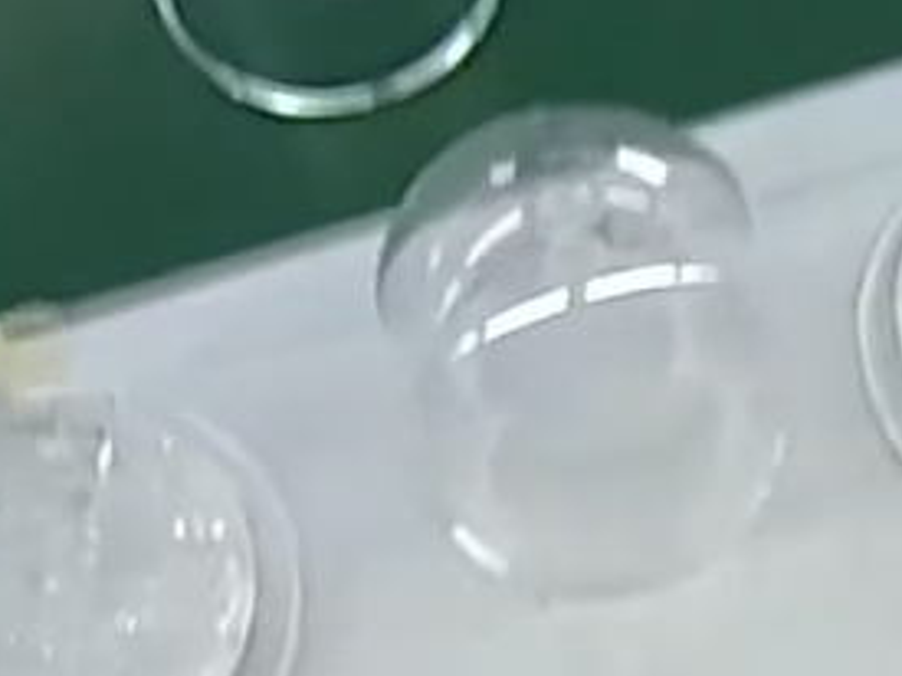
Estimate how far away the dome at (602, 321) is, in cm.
58.4
